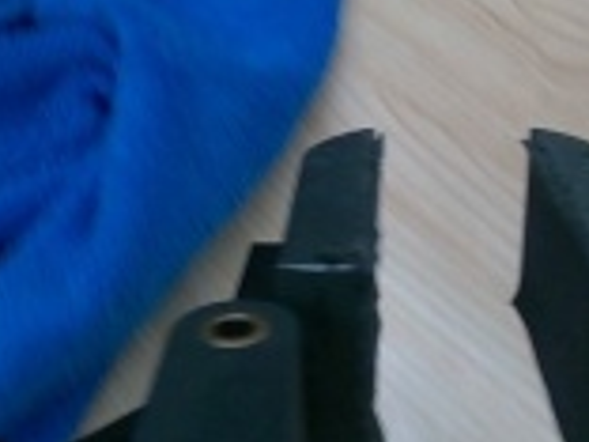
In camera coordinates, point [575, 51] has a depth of 0.200 metres.
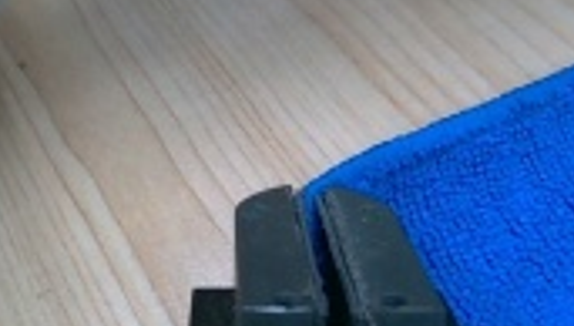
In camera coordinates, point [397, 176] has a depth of 0.148 metres.
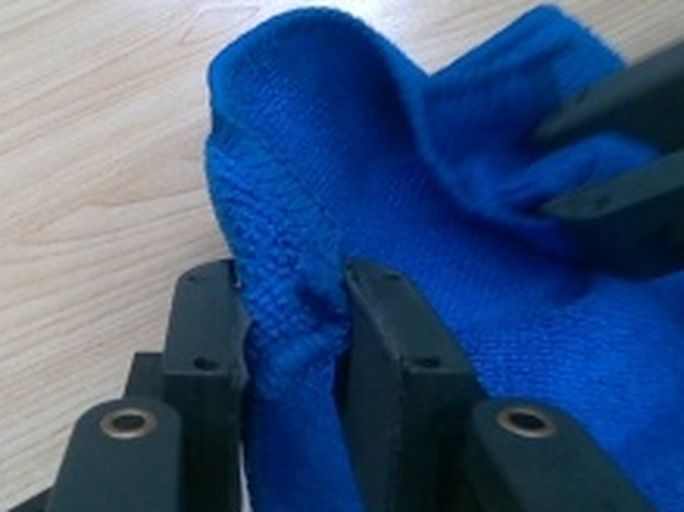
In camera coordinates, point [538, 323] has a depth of 0.138 metres.
